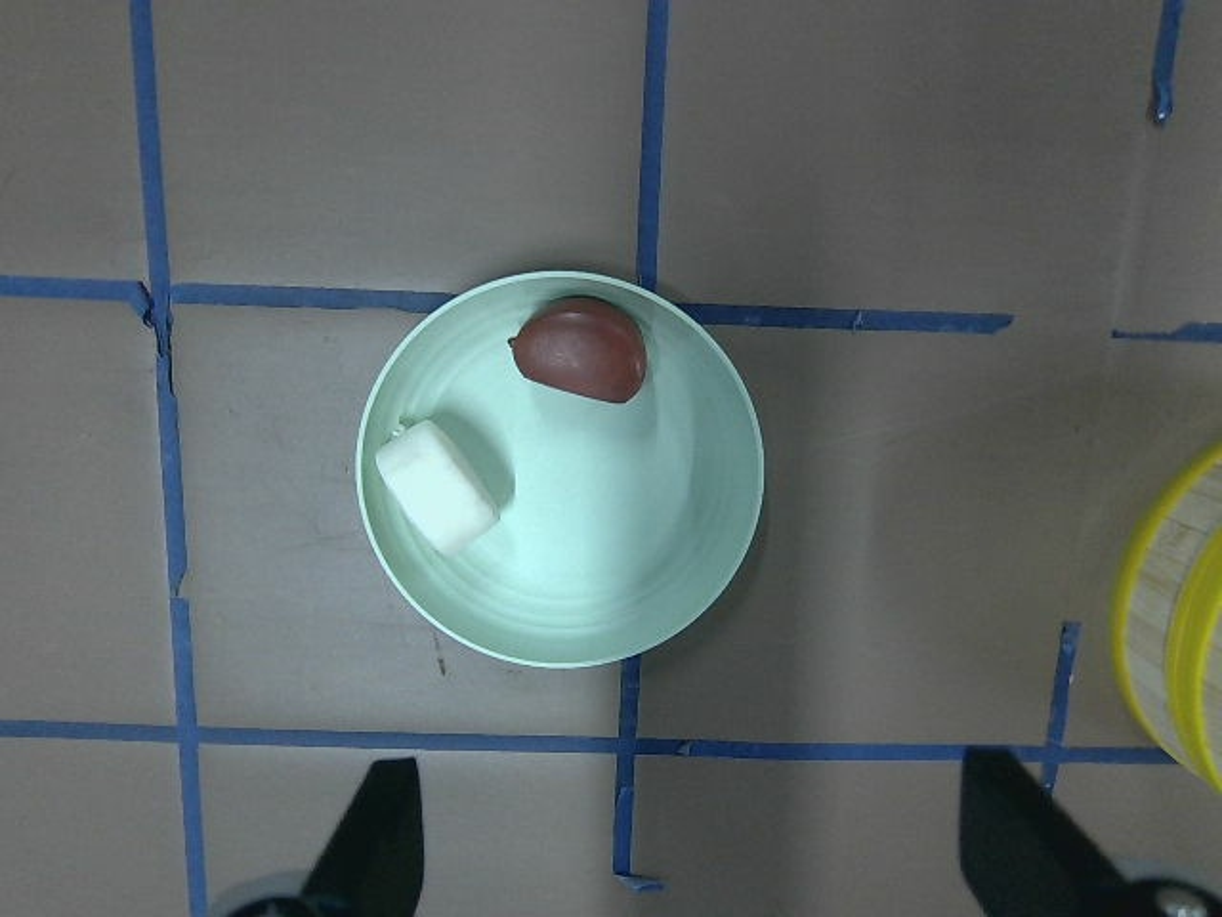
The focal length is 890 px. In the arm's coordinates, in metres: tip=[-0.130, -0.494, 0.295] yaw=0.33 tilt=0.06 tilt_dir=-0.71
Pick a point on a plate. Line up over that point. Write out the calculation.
Plate: pixel (631, 501)
Where the gripper would land: (626, 477)
Error right in the picture: about 0.002 m
Error up in the picture: about -0.013 m
Picture right, in the arm's axes = (cos(yaw), sin(yaw)) = (cos(0.33), sin(0.33)) = (0.946, 0.324)
Picture up, in the arm's axes = (-sin(yaw), cos(yaw)) = (-0.324, 0.946)
Move = error right * picture right + error up * picture up = 0.002 * (0.946, 0.324) + (-0.013) * (-0.324, 0.946) = (0.006, -0.012) m
New position = tip + move = (-0.130, -0.494) + (0.006, -0.012) = (-0.124, -0.506) m
Distance to move = sqrt(0.006^2 + (-0.012)^2) = 0.013 m
Lined up to begin with (within 0.02 m)? 0.013 < 0.02, so yes
